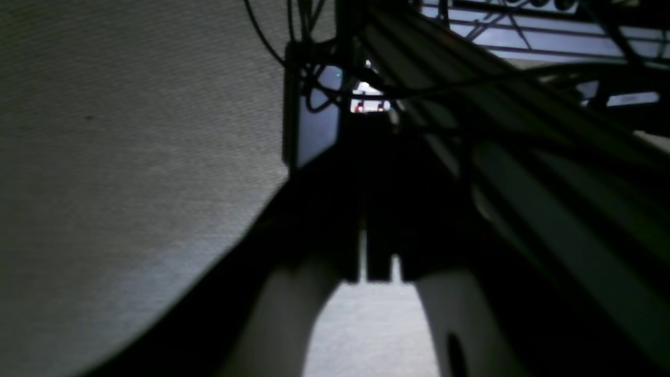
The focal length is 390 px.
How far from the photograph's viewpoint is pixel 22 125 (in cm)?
60.0

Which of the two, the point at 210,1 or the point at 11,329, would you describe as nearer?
the point at 210,1

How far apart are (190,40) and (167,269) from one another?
421 mm

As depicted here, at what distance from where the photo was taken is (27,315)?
79.3 cm

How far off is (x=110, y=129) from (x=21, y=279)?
35.2 centimetres

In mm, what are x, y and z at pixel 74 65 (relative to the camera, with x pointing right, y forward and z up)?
(-344, 561, 165)

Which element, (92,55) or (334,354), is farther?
(334,354)

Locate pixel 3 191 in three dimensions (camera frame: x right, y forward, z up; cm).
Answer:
(-49.7, 65.4, -0.3)

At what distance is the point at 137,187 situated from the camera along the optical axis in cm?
66.5

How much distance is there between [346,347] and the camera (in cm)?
93.2

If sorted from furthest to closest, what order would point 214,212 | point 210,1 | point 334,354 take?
point 334,354, point 214,212, point 210,1

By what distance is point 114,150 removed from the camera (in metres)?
0.629

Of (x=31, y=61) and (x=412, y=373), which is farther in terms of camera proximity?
(x=412, y=373)

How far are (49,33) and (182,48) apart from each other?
15.9 cm

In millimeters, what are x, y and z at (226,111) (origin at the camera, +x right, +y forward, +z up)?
(-160, 609, 117)

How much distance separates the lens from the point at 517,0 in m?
0.511

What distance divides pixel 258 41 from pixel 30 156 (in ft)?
1.244

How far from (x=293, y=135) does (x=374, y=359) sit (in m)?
0.629

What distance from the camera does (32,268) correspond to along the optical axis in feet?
2.417

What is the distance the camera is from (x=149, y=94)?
58.8 centimetres

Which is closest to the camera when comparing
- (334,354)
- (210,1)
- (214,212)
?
(210,1)

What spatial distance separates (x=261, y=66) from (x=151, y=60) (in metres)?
0.145

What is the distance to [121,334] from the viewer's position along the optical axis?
84.3 cm
